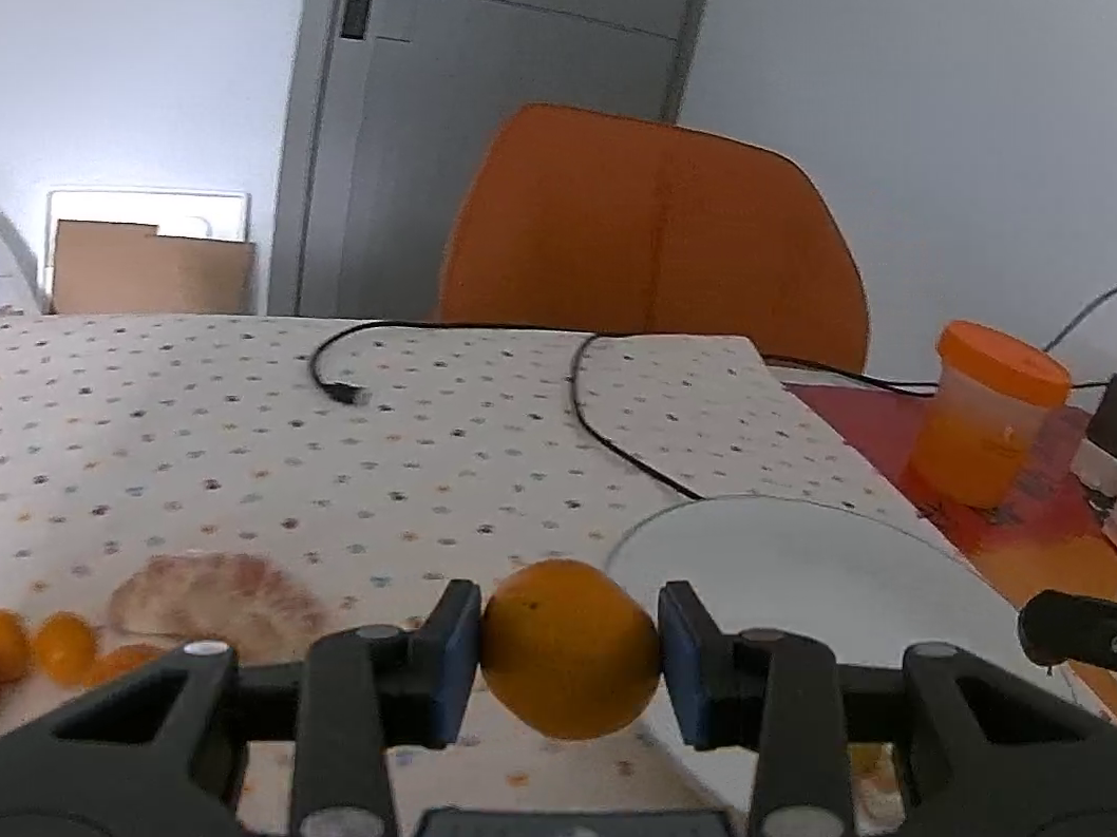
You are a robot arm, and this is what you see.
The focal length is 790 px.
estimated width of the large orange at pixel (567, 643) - 3 centimetres
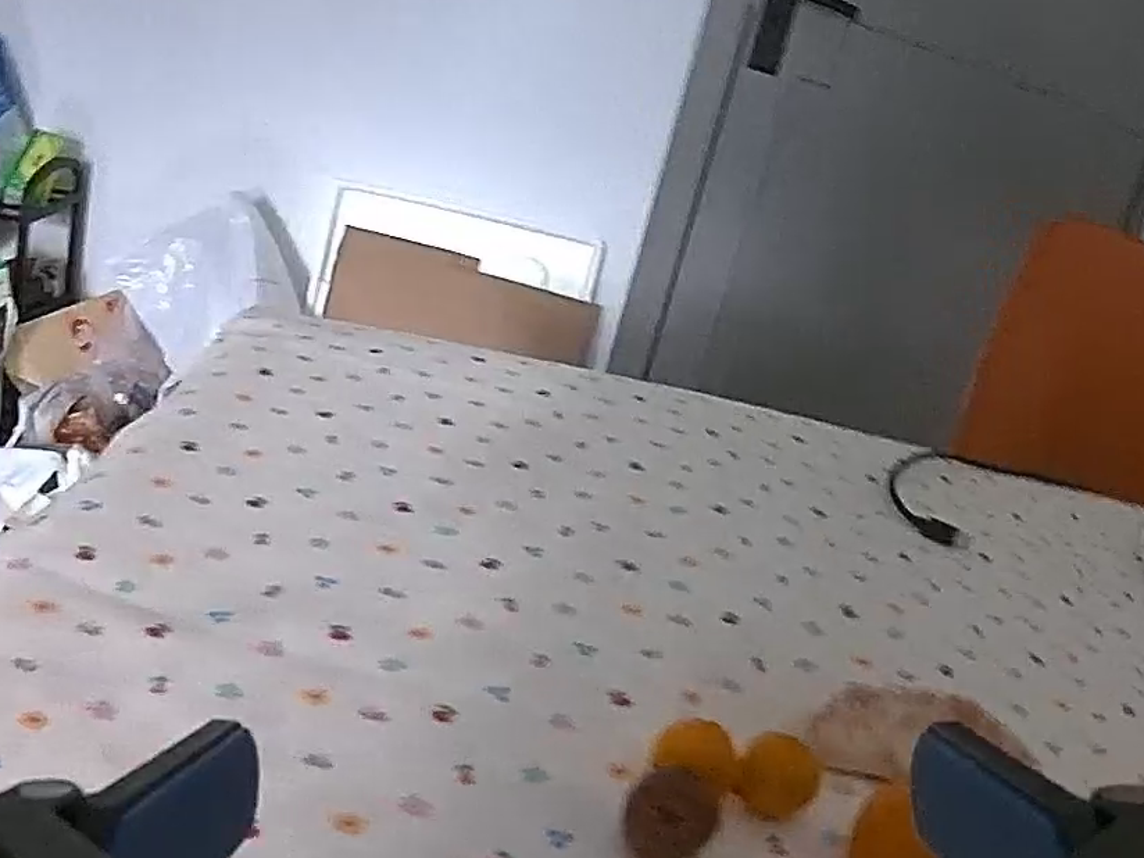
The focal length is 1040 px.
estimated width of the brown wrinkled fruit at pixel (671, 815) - 3 centimetres
